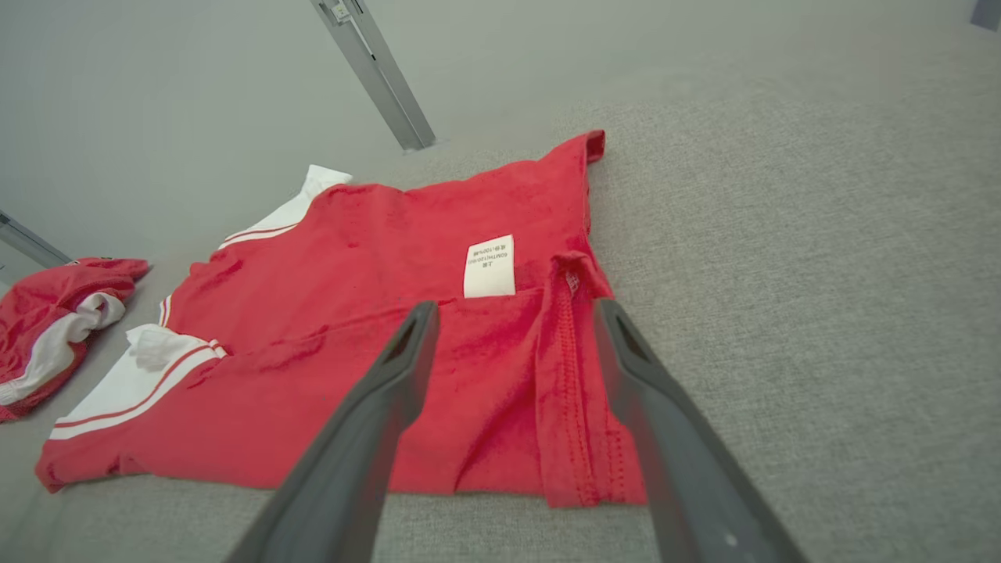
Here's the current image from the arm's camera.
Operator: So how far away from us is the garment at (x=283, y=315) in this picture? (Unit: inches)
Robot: Somewhere near 10.8 inches.
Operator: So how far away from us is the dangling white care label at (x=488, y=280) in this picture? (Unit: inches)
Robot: Somewhere near 7.7 inches.
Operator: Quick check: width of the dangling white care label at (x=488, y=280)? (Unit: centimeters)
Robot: I'd estimate 2.5 centimeters.
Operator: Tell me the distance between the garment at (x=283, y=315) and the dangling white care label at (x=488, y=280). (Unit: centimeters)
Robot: Around 17.0 centimeters, point to point.
